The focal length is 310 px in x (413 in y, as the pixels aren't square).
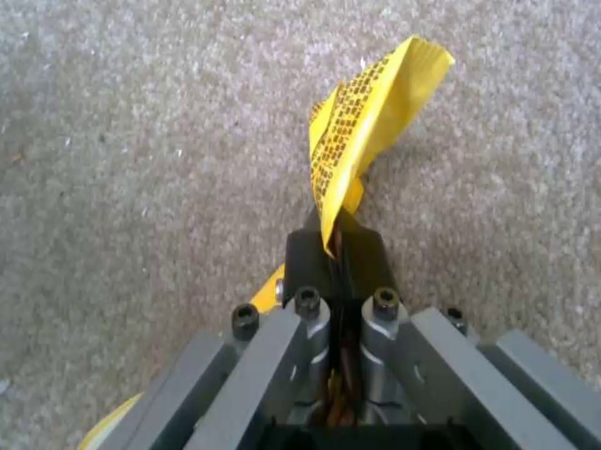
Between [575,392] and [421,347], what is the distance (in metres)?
0.032

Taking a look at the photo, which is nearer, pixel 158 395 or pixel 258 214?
pixel 158 395

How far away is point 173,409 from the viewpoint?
0.212 feet

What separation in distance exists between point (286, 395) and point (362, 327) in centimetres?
2.9

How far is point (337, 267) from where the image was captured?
0.366 ft

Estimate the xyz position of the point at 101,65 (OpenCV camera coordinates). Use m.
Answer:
(-0.113, -0.068, 0.170)

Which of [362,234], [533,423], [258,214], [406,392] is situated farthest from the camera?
[258,214]

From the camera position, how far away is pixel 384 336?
8.7 cm

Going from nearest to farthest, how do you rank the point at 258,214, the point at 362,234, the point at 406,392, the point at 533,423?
the point at 533,423, the point at 406,392, the point at 362,234, the point at 258,214

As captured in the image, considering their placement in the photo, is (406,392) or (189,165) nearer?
(406,392)

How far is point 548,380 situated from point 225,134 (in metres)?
0.152

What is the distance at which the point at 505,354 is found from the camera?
0.074 meters

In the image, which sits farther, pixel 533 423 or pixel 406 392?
pixel 406 392

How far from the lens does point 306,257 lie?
11.3cm

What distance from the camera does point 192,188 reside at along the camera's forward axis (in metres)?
0.160

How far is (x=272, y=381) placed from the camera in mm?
68

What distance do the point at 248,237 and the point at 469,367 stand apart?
0.111 m

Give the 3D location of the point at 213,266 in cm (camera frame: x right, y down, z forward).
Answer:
(-4.5, 1.6, 15.4)

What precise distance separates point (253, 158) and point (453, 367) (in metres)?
0.125

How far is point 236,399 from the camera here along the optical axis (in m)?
0.063

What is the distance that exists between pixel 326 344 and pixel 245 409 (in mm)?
38

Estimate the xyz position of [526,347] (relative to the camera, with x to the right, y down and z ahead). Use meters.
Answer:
(0.057, 0.023, 0.075)

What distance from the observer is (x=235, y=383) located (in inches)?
2.60
